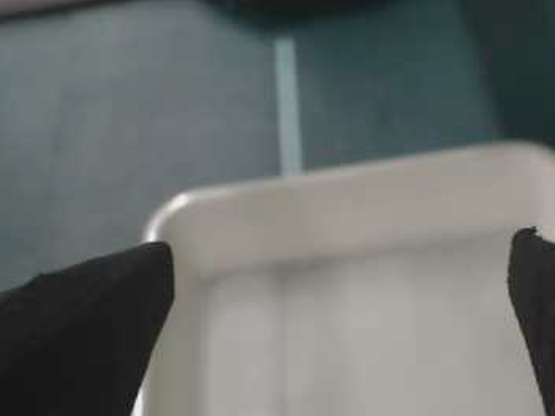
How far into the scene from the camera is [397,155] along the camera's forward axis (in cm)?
57.8

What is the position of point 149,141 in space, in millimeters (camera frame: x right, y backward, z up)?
(-77, -625, 40)

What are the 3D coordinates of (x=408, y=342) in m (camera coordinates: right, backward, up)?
(0.062, -0.482, -0.063)

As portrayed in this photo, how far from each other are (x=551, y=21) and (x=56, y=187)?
321 mm

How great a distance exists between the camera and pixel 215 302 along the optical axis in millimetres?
522

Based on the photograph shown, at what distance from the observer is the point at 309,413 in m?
0.463

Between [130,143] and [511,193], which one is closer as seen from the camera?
[511,193]

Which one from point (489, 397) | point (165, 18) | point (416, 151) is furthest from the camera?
point (165, 18)

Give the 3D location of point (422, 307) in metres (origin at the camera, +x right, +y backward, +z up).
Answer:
(0.071, -0.496, -0.048)

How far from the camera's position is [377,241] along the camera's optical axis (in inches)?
20.89

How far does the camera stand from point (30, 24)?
2.432 ft

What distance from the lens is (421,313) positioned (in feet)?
1.620

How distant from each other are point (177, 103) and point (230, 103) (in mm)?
34

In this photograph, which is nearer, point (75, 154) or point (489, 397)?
point (489, 397)

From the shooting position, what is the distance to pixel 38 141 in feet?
2.112

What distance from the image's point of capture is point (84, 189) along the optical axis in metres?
0.604

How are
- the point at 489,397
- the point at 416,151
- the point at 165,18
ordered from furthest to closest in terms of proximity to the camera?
1. the point at 165,18
2. the point at 416,151
3. the point at 489,397

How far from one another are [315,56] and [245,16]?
72 millimetres

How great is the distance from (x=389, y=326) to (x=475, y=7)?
0.266m

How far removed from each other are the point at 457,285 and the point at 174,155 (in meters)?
0.197

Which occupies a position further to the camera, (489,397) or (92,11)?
(92,11)

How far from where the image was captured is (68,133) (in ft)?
2.111

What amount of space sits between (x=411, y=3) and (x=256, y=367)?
0.302 metres
